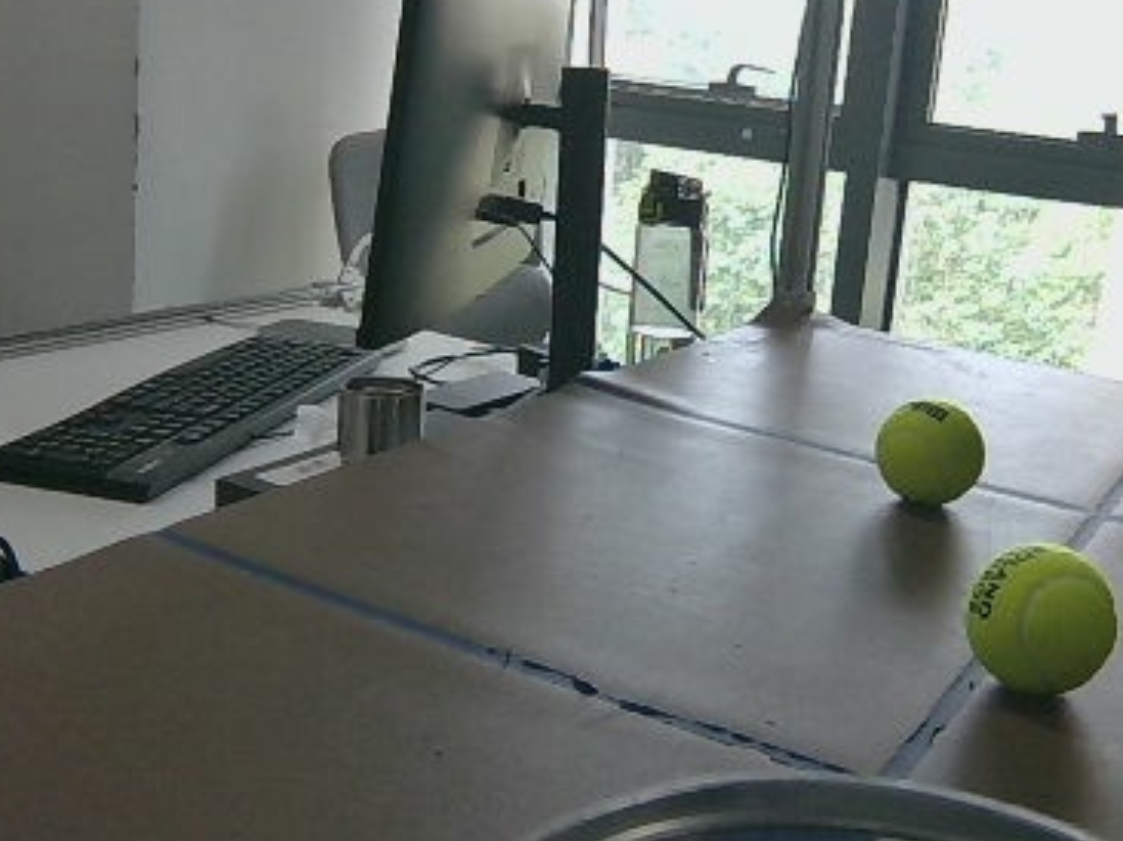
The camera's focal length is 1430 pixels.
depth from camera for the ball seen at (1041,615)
around 626 millimetres
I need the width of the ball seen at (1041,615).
around 63 millimetres
